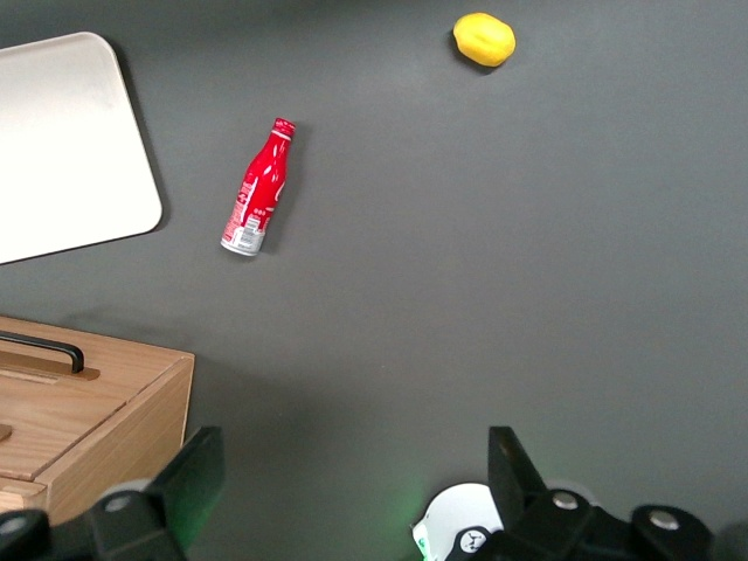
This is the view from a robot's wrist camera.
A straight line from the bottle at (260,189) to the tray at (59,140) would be 0.291 m long.
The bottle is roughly 0.050 m across.
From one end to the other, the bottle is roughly 0.191 m.
